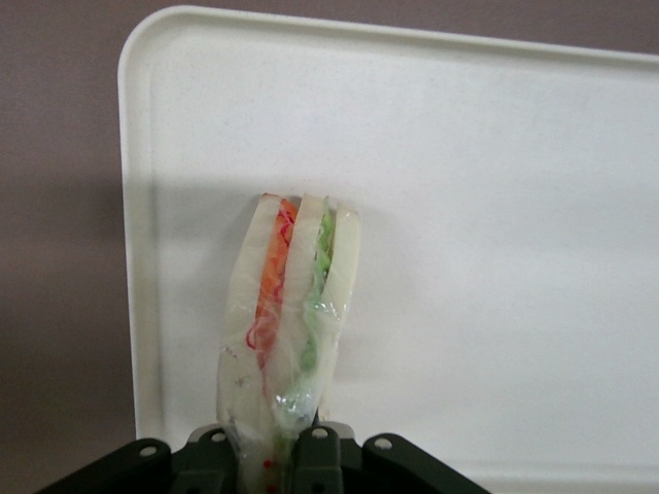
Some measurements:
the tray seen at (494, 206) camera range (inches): 9
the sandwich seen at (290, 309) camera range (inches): 5
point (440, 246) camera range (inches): 9
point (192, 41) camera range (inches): 8
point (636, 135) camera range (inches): 9
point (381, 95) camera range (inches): 8
